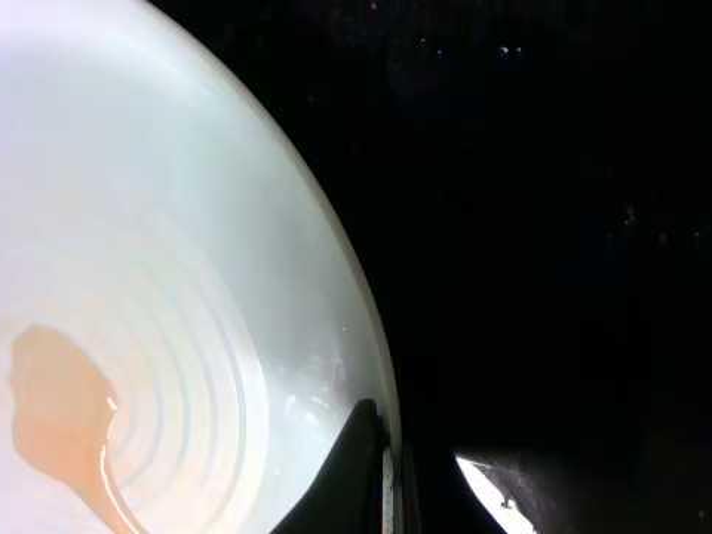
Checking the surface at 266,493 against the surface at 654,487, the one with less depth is the surface at 654,487.
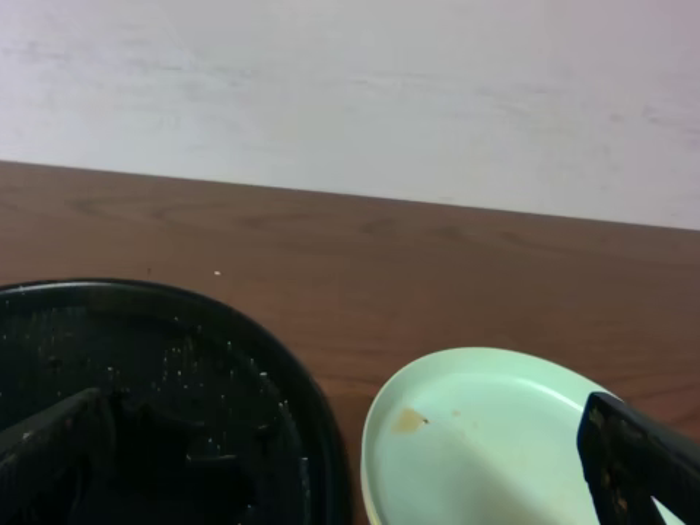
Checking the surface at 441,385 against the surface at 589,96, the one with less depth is the surface at 441,385.
